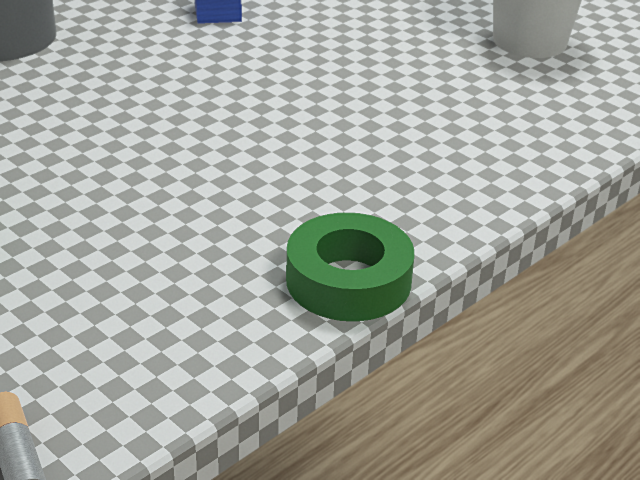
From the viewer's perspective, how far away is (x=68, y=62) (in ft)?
2.321

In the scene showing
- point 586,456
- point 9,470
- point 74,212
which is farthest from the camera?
point 586,456

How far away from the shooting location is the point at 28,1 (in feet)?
2.278

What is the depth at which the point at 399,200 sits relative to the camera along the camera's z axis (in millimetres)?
594

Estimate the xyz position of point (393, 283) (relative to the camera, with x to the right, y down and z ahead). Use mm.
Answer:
(33, 20, 509)

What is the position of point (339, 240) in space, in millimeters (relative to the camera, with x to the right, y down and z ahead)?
(9, 0, 542)

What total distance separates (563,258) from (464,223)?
56.28 inches

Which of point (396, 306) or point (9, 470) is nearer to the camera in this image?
point (9, 470)

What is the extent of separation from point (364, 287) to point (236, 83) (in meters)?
0.233

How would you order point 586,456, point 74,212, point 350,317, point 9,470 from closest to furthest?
point 9,470
point 350,317
point 74,212
point 586,456

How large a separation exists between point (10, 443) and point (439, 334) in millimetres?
1399

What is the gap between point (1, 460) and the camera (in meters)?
0.426

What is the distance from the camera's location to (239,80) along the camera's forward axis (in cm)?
69.5

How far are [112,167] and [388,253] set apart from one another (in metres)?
0.175

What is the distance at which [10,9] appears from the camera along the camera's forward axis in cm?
68.9

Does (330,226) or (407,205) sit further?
(407,205)

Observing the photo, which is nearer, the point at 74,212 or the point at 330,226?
the point at 330,226

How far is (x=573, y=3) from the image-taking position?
71.2cm

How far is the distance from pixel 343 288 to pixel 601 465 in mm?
1178

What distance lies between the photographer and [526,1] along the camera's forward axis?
0.706 meters

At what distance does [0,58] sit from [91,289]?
0.243m

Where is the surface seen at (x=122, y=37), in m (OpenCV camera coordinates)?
(-0.129, -0.133, 0.738)

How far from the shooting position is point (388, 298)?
513mm
